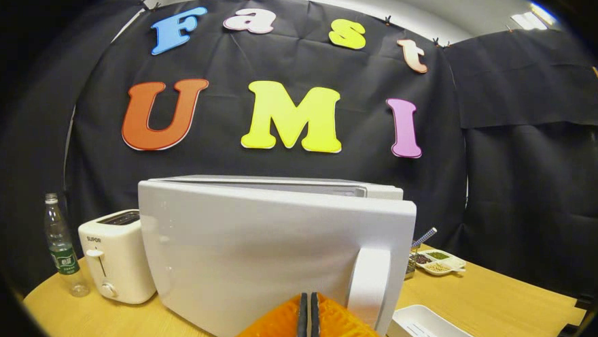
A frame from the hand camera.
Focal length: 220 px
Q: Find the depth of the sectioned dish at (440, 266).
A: 43.6 centimetres
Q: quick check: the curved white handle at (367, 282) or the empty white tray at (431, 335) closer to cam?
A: The curved white handle
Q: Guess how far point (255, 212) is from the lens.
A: 15.9 centimetres
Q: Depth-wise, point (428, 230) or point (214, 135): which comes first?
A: Point (214, 135)
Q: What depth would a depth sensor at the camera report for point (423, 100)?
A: 92.4 centimetres
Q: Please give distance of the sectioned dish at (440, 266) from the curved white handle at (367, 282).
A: 51.4 centimetres
